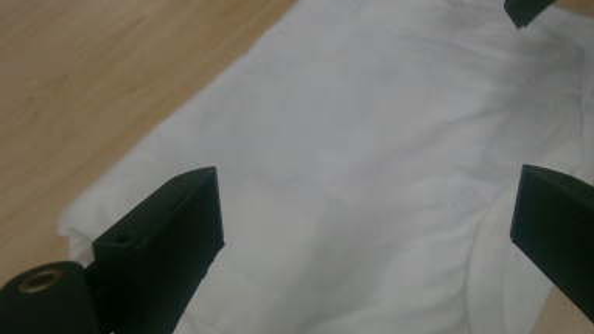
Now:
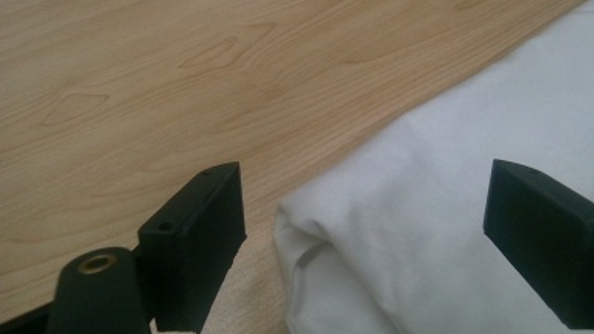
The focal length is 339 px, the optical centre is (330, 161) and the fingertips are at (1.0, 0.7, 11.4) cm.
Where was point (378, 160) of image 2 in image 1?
[131, 169]
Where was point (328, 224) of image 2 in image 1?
[83, 230]
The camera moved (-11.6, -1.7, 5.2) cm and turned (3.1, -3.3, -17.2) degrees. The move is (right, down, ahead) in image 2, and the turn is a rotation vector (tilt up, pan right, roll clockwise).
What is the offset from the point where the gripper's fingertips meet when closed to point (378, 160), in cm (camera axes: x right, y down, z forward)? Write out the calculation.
In image 1: (131, 169)
Lens distortion: small
Corrected for the turn = (131, 169) rotated by (-3.1, 3.3, 17.2) degrees = (160, 132)
Parallax in x = 160 − 378 = -218 px
Pixels from centre = 160 − 330 = -170 px
Depth = (focal length × move right − pixels from centre × move ahead) / parallax = (339 × (-11.6) − (-170) × 5.2) / (-218) = (-3932.4 − (-884)) / (-218) = -3048.4 / (-218) = 14.0 cm
Right of the camera = (x − centre x) × depth / focal length = (378 − 330) × 14.0 / 339 = 2.0 cm
Down from the camera = (y − centre y) × depth / focal length = (160 − 161) × 14.0 / 339 = 0.0 cm
Offset = (right, down, depth) − fingertips = (2.0, 0.0, 14.0) − (1.0, 0.7, 11.4) = (1.0, -0.7, 2.6) cm
Between the fingers? no
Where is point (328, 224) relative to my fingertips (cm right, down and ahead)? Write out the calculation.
In image 1: (83, 230)
Lens distortion: small
Corrected for the turn = (83, 230) rotated by (-3.1, 3.3, 17.2) degrees = (99, 175)
Parallax in x = 99 − 328 = -229 px
Pixels from centre = 99 − 330 = -231 px
Depth = (focal length × move right − pixels from centre × move ahead) / parallax = (339 × (-11.6) − (-231) × 5.2) / (-229) = (-3932.4 − (-1201.2)) / (-229) = -2731.2 / (-229) = 11.9 cm
Right of the camera = (x − centre x) × depth / focal length = (328 − 330) × 11.9 / 339 = -0.1 cm
Down from the camera = (y − centre y) × depth / focal length = (224 − 161) × 11.9 / 339 = 2.2 cm
Offset = (right, down, depth) − fingertips = (-0.1, 2.2, 11.9) − (1.0, 0.7, 11.4) = (-1.1, 1.5, 0.5) cm
Between the fingers? maybe
